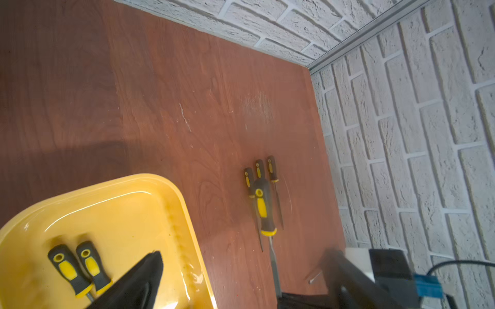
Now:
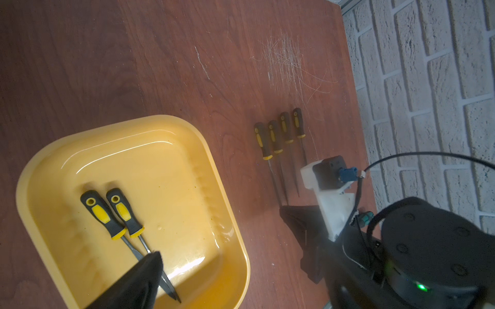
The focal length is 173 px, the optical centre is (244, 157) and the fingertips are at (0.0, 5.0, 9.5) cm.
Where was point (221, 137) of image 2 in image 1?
[199, 184]
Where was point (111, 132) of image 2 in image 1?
[91, 191]
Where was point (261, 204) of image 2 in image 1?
[235, 248]
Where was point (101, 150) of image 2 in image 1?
[78, 203]
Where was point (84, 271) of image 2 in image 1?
out of view
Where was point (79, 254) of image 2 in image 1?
out of view
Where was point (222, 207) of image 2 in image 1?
[194, 257]
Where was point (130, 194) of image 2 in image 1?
[101, 246]
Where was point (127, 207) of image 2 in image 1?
[97, 261]
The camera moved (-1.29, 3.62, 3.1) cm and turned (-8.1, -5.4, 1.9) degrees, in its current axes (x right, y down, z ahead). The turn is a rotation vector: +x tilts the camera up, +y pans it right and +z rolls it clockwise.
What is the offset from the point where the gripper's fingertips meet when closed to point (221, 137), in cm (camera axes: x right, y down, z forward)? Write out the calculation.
Match in image 1: (199, 184)
Lens distortion: small, but non-square pixels can throw off triangulation
Depth ≈ 29.9 cm
Right of the camera = (x - centre x) · depth / focal length = (221 - 244) · 29.9 / 173 = -4.0 cm
Down from the camera = (y - centre y) · depth / focal length = (137 - 157) · 29.9 / 173 = -3.5 cm
From the fingertips = (right, down, depth) - fingertips = (-4.0, -3.5, 29.9) - (0.0, 5.0, 9.5) = (-4.0, -8.5, 20.4) cm
Between the fingers? no
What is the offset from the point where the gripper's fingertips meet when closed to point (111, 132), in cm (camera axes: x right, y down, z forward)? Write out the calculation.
Match in image 1: (91, 191)
Lens distortion: small, but non-square pixels can throw off triangulation
Depth ≈ 17.7 cm
Right of the camera ≈ -13.6 cm
Down from the camera ≈ -2.4 cm
From the fingertips = (right, down, depth) - fingertips = (-13.6, -2.4, 17.7) - (0.0, 5.0, 9.5) = (-13.6, -7.4, 8.2) cm
Between the fingers? no
